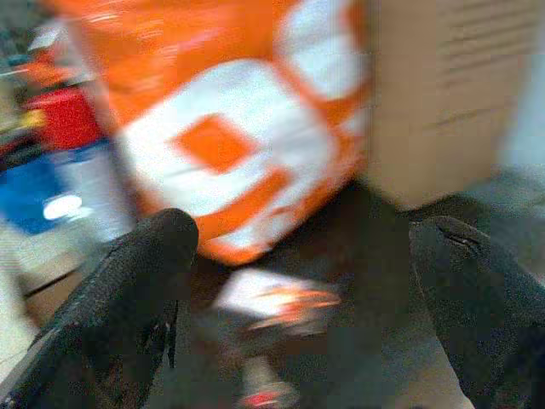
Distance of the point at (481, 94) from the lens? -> 15.5 inches
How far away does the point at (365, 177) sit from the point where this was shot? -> 18.7 inches
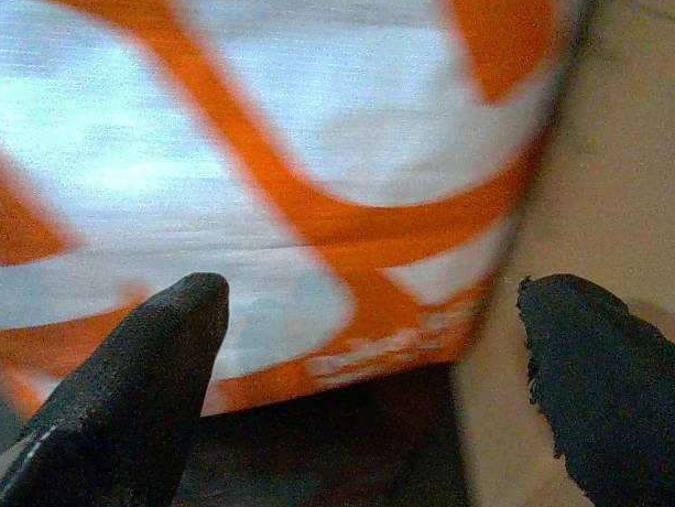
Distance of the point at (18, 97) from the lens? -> 5.3 inches
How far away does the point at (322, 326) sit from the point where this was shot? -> 8.1 inches
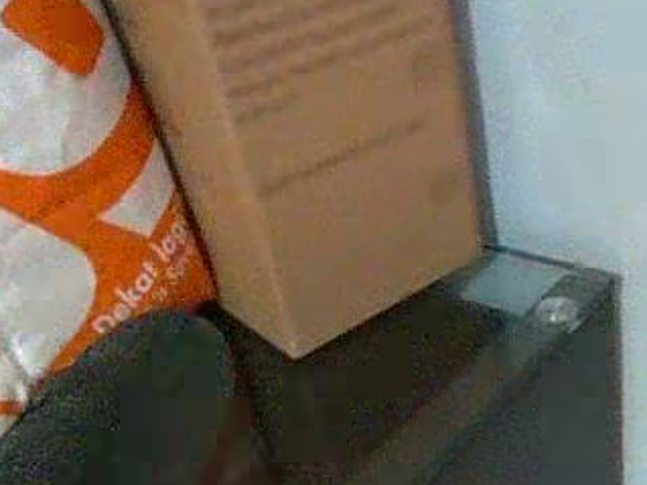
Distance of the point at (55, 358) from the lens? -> 18.7 inches
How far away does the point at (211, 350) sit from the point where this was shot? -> 3.9 inches
